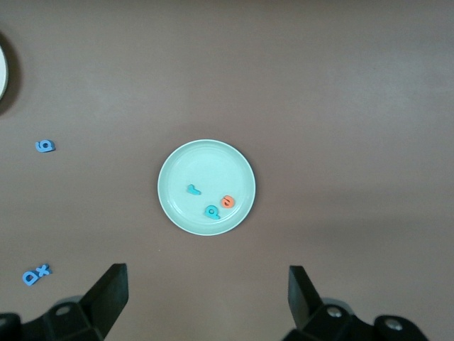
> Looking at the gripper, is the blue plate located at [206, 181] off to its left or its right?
Left
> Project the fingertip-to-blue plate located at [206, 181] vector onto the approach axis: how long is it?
Approximately 41.5 centimetres
